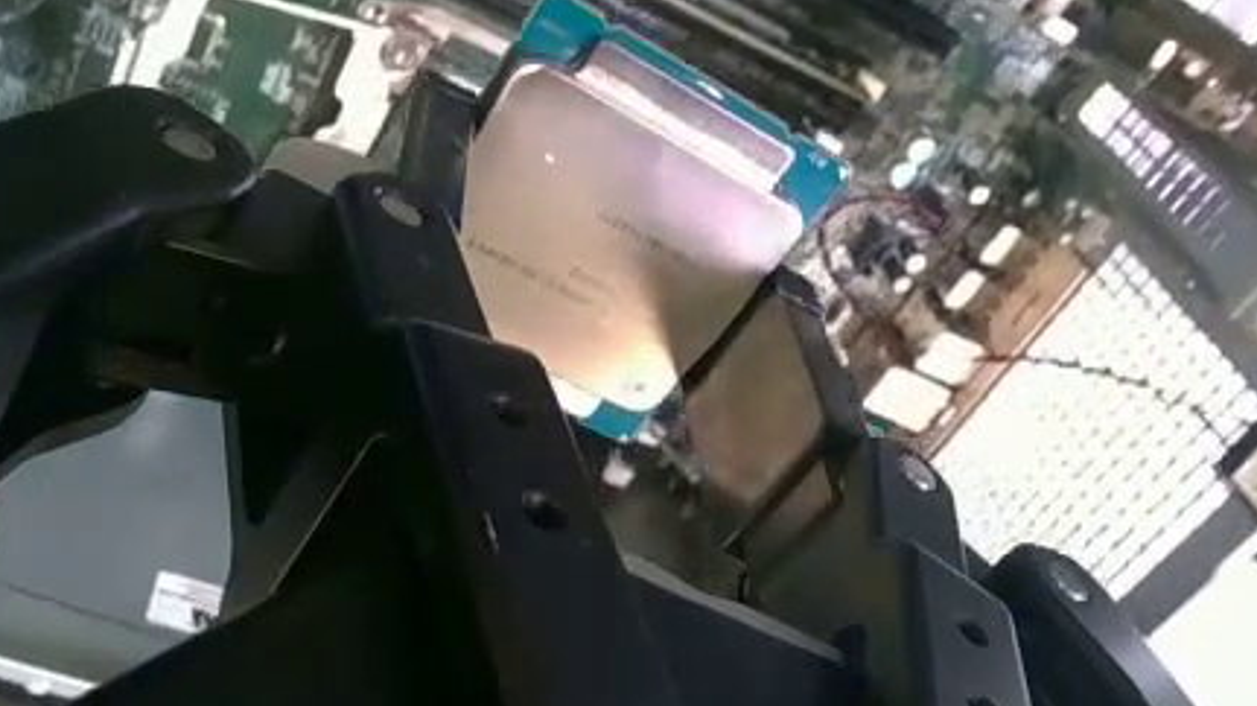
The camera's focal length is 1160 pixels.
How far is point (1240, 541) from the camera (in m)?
0.236
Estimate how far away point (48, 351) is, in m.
0.089
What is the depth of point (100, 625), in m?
0.267
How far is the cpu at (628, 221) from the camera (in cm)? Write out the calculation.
Actual size ≈ 4.2 cm
Edges: (485, 99), (736, 313)
Apparent size = sqrt((736 - 485)^2 + (313 - 99)^2) = 330 px
Distance from the camera = focal length * actual size / apparent size = 1160 * 4.2 / 330 = 14.8 cm
